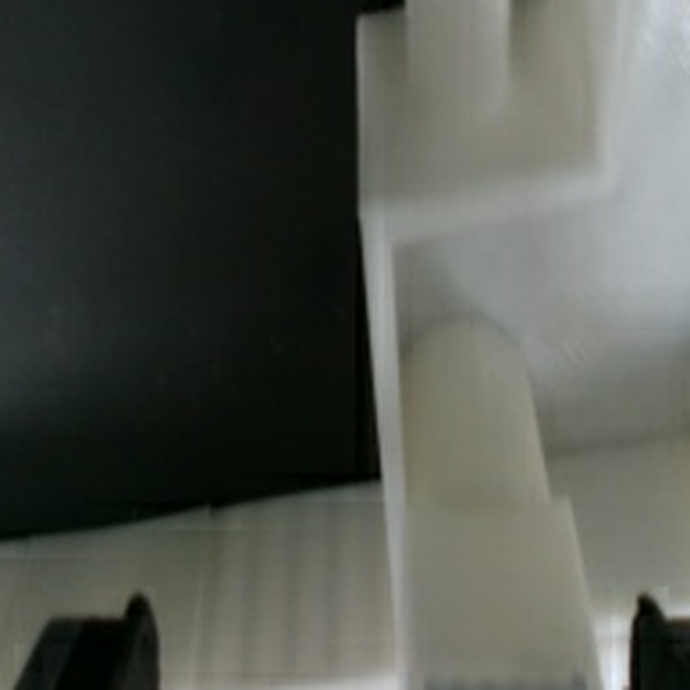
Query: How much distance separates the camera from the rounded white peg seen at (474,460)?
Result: Around 107 mm.
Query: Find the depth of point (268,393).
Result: Around 134 mm.
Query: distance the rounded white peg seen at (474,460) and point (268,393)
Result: Around 51 mm.
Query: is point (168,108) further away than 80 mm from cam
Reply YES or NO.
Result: YES.
